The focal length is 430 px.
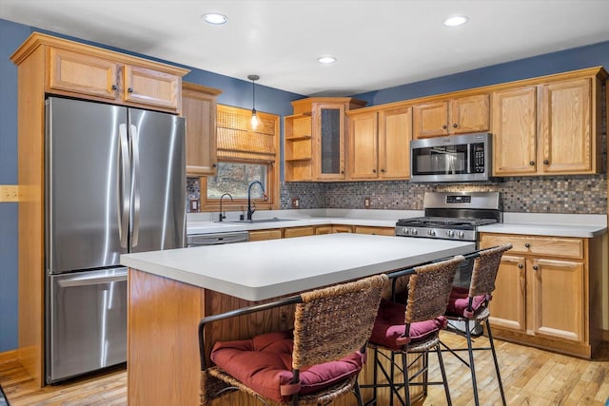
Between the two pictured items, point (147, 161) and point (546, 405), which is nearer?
point (546, 405)

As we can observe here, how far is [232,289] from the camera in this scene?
1.30 metres

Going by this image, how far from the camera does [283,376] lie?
1213 millimetres

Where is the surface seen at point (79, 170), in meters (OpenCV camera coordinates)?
(-1.39, -0.20, 2.69)

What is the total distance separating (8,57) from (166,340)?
2.52 meters

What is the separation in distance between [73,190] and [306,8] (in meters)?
1.87

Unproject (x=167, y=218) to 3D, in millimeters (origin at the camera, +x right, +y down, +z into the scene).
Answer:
(-964, 107, 3062)

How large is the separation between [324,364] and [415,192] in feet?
11.6

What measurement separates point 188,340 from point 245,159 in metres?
3.25

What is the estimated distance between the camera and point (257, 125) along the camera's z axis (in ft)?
14.0

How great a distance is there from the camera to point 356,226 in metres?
4.34

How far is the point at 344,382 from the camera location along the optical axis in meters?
1.33

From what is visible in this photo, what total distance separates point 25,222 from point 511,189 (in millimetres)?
3889

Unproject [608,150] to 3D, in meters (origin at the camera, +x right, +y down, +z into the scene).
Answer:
(2.40, -0.41, 3.42)

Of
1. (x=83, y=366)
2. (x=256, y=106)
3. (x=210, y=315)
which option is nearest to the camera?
(x=210, y=315)

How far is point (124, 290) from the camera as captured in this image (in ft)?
9.35

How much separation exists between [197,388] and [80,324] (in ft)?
5.13

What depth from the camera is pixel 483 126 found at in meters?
3.79

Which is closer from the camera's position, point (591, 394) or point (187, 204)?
point (591, 394)

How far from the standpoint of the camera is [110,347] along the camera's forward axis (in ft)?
9.23

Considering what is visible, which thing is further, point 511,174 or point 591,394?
point 511,174

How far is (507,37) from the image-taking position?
3.34 meters

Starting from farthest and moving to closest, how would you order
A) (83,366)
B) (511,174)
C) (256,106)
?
(256,106) → (511,174) → (83,366)
